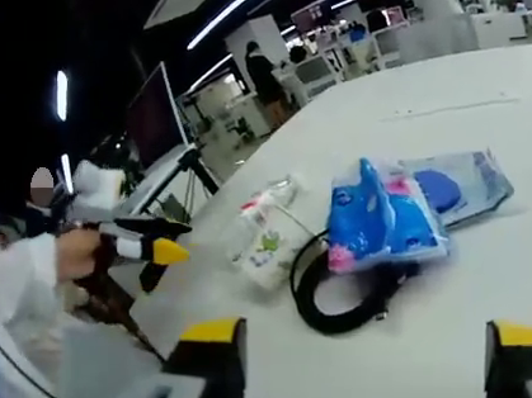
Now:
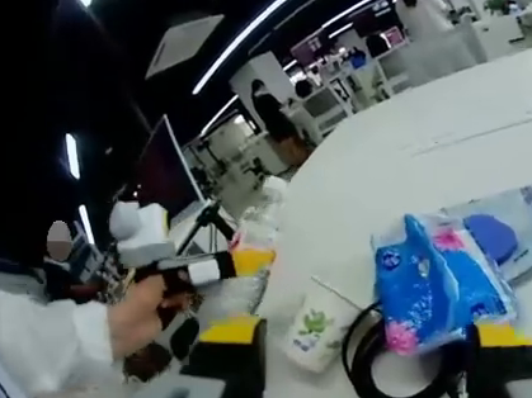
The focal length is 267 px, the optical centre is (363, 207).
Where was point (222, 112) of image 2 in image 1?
[214, 69]
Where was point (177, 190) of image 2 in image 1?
[162, 137]
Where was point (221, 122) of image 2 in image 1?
[211, 79]
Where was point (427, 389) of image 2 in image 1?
[359, 307]
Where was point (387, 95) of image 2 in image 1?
[378, 70]
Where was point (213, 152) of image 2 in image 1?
[200, 109]
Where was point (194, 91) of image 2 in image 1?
[189, 47]
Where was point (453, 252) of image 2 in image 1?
[400, 196]
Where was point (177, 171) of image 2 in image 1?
[166, 118]
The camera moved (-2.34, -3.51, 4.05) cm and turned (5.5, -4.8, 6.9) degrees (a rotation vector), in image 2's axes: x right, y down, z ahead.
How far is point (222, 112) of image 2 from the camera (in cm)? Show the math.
In image 1: (214, 69)
Lens distortion: too large to triangulate
Estimated depth ≈ 482.5 cm
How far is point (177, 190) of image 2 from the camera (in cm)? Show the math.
In image 1: (162, 137)
Lens distortion: too large to triangulate
Estimated depth ≈ 56.3 cm
